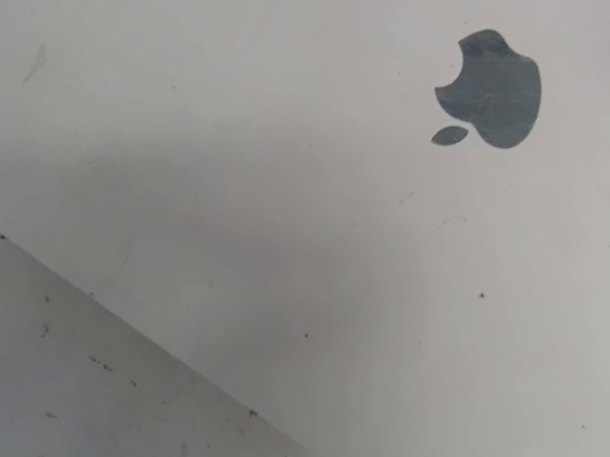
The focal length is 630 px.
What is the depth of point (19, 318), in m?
0.16
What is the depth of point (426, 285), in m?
0.17
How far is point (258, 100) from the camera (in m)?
0.17
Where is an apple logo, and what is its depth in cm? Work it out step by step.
Location: (491, 96)
Edges: (462, 64), (535, 120)
Size in pixels = sqrt((535 - 462)^2 + (120 - 64)^2) = 92 px
True size: about 2.6 cm
Depth = focal length * true size / size in pixels = 630 * 2.6 / 92 = 17.8 cm
